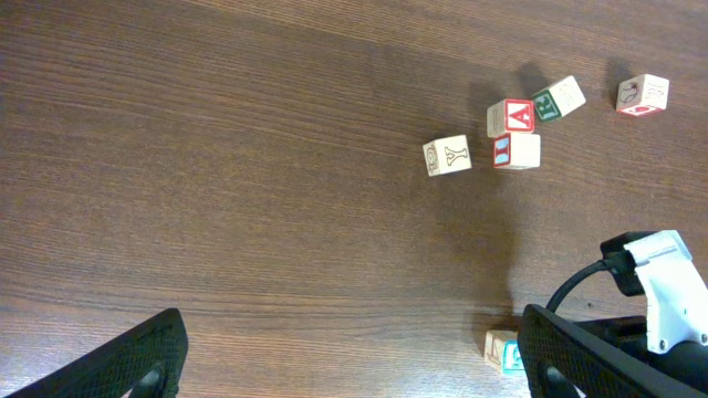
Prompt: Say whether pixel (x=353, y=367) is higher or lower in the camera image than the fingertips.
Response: In the camera image, pixel (x=353, y=367) appears lower than the fingertips.

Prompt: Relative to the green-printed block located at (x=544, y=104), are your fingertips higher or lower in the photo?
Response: The fingertips are lower in the photo.

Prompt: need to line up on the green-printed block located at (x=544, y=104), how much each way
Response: Correction is 18.5 centimetres right and 0.2 centimetres up.

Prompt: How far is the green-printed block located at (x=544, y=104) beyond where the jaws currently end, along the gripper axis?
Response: About 28.3 centimetres.

